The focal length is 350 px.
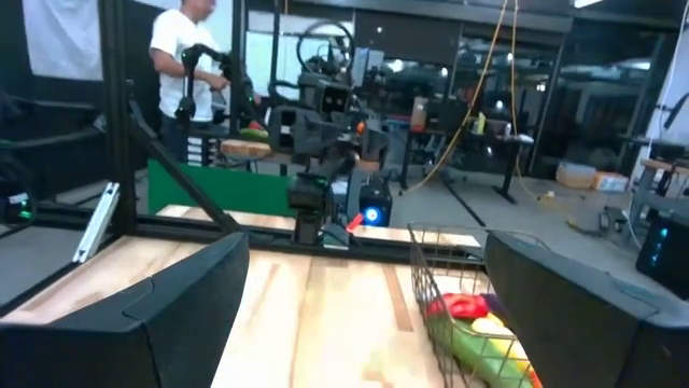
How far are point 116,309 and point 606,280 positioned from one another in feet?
0.322

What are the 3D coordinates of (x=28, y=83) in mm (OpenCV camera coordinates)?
(-2177, -747, 2416)

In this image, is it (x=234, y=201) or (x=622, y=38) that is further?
(x=622, y=38)

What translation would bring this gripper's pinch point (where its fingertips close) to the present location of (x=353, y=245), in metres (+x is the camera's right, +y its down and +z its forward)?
(0.014, 0.092, 0.612)

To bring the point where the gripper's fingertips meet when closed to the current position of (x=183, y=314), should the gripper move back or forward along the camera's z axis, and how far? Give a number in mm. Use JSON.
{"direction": "back", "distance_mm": 39}

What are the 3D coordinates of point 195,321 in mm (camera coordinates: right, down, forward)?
(-31, 28, 75)

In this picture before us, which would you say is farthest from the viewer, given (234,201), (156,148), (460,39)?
(460,39)

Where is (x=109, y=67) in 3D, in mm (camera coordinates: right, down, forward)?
(-405, -215, 606)

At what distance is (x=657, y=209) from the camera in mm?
2797

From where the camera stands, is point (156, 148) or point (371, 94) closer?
point (156, 148)

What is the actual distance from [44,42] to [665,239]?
4.998 meters

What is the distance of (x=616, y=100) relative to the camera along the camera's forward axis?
14.153ft

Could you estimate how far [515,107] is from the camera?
4.277m

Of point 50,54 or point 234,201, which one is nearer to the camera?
point 234,201

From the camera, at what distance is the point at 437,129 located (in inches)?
148.03

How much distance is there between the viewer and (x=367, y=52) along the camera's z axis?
154.50 inches

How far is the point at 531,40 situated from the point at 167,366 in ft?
16.227

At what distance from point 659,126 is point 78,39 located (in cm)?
554.2

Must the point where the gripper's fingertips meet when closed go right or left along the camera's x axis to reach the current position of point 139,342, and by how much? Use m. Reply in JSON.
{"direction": "left", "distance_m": 0.044}

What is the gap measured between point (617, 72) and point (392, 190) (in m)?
3.184

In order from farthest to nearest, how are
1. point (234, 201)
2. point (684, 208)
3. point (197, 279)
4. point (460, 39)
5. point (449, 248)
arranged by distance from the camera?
1. point (460, 39)
2. point (684, 208)
3. point (234, 201)
4. point (449, 248)
5. point (197, 279)

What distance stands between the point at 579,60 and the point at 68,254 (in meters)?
5.191

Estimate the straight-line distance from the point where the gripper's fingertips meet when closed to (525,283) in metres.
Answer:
0.042

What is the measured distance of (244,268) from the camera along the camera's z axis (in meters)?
0.103

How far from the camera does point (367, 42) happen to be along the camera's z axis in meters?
4.094

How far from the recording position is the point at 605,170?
179.36 inches

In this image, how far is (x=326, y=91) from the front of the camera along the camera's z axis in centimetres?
51.8
